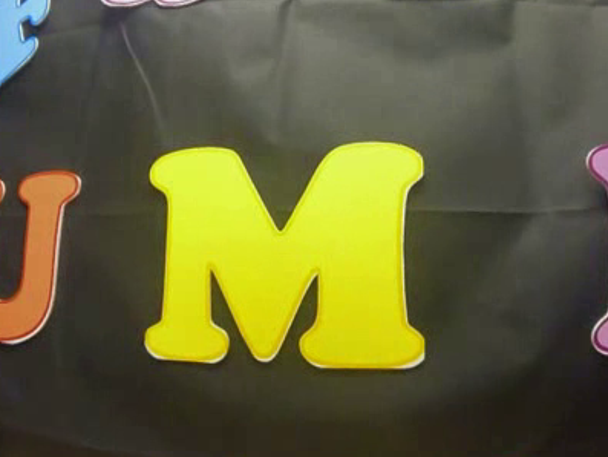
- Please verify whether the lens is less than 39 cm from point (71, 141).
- No
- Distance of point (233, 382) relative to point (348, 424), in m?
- Best guess: 0.16 m.
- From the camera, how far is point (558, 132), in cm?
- Roughly 57 cm.
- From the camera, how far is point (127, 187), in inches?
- Depth: 27 in.
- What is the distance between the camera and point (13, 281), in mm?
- It's about 685 mm away.
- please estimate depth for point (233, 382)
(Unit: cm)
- It's 60 cm away.
